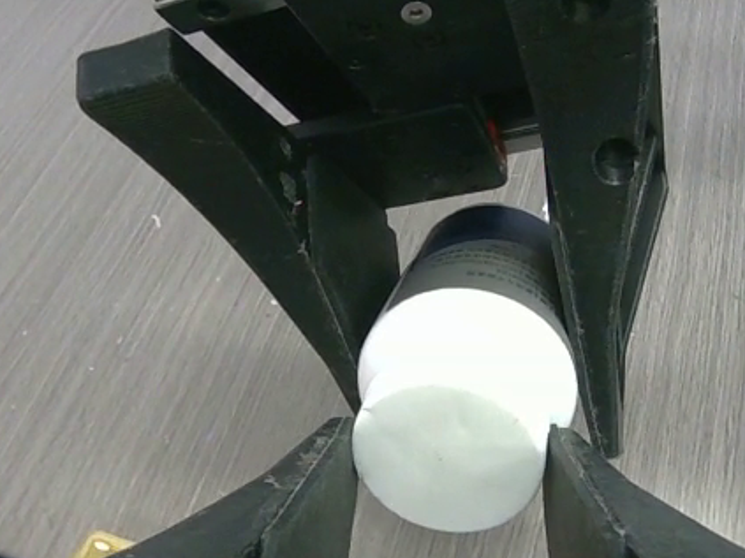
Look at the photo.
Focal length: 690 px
Operator: In this image, how far are the gripper's fingertips from the white pill bottle? (in centimeters) Digits only.
Robot: 2.5
